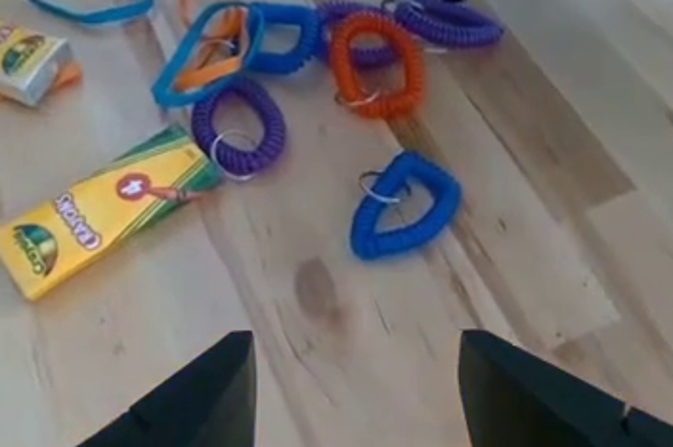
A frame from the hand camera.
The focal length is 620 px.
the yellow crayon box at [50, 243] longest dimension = 10 centimeters
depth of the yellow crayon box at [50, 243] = 26 centimeters
